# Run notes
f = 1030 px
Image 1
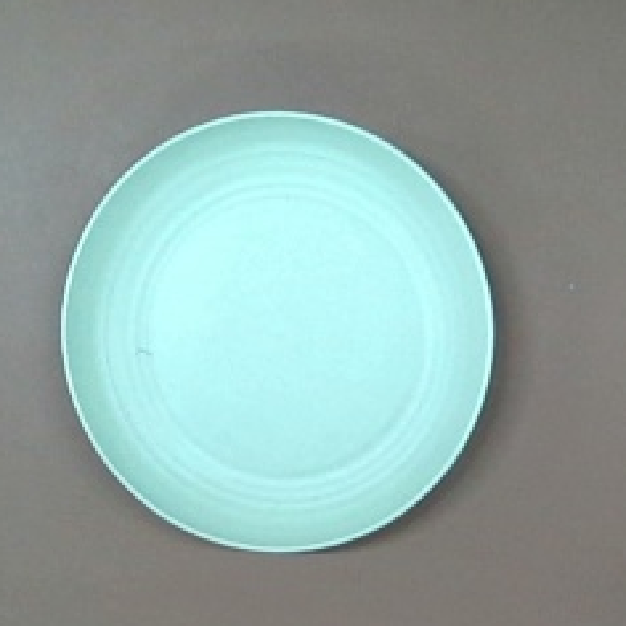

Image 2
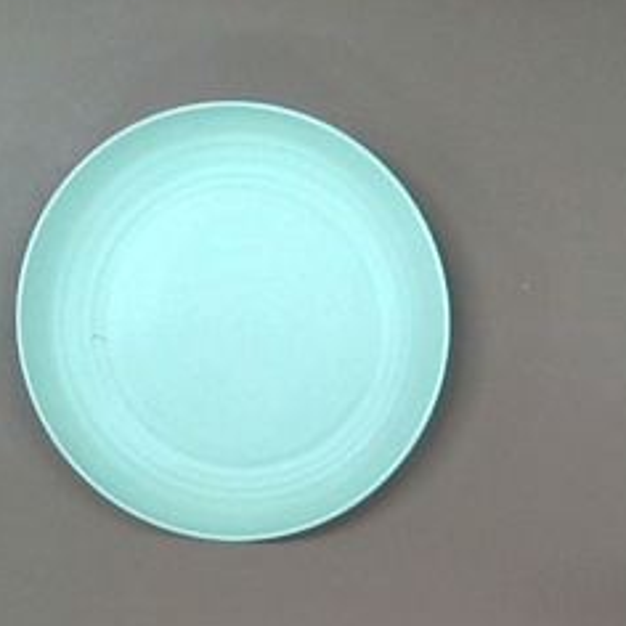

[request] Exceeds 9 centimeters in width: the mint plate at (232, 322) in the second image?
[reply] Yes.
